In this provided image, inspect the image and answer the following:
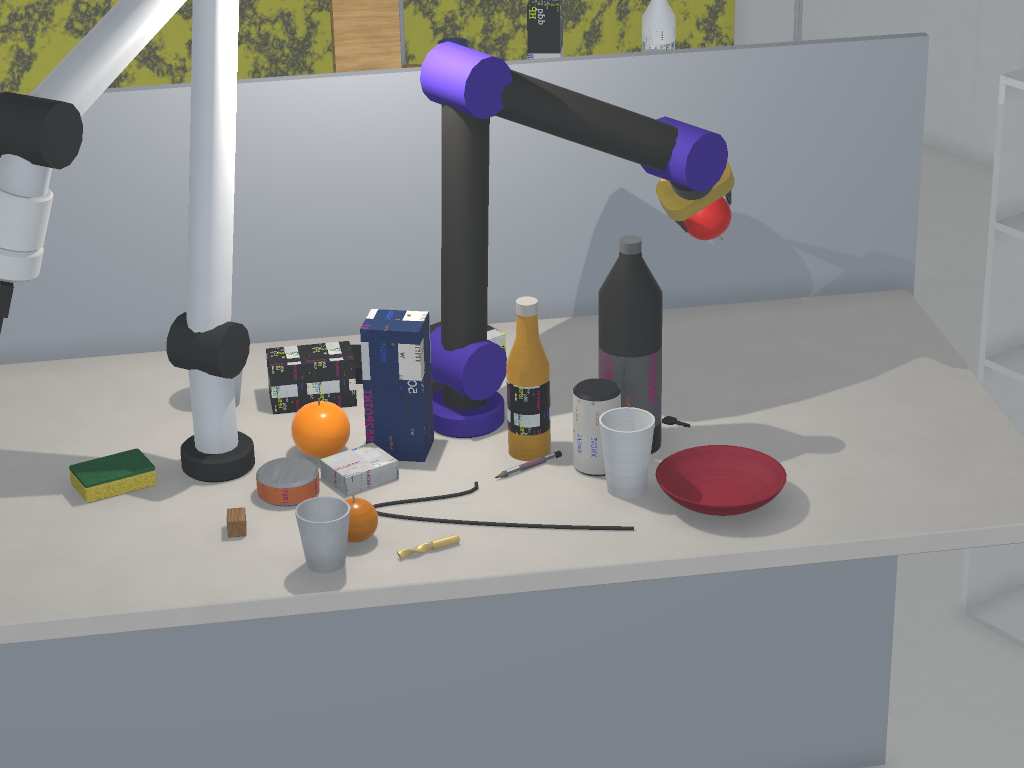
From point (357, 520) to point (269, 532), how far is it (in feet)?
0.45

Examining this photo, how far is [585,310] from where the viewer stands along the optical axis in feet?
11.97

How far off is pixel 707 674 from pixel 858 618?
0.28m

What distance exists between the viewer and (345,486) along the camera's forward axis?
3.13 metres

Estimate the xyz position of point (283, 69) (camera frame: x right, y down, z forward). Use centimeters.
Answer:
(-65.1, -89.6, 656.6)

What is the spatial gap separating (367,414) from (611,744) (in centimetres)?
107.6

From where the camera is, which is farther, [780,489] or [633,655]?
[633,655]

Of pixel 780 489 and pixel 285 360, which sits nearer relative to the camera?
pixel 780 489

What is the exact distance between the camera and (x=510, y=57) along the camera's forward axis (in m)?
7.05

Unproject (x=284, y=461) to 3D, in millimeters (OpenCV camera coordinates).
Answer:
(-311, 106, 3152)

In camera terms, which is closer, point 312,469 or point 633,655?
point 312,469

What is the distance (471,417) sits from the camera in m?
3.27

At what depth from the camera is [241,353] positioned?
3136 millimetres

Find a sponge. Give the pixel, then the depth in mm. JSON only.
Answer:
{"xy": [112, 475], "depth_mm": 3136}

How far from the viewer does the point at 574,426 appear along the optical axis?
315.5cm

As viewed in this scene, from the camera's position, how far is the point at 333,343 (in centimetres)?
339.5

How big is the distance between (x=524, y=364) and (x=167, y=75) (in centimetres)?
343.2

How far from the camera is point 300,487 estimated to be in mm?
3098
